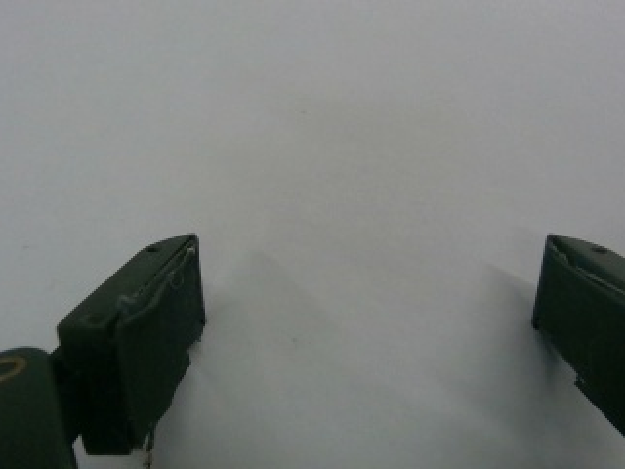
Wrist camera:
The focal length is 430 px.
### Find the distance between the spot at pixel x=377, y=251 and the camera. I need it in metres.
approximately 0.109 metres

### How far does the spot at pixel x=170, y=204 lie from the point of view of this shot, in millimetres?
approximately 119 millimetres

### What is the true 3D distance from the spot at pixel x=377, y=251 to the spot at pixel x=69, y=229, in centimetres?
approximately 8.3 centimetres

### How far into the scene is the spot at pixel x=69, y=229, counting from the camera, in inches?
approximately 4.6 inches

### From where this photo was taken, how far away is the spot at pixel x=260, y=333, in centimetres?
approximately 10.0 centimetres

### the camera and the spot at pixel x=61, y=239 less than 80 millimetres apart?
no

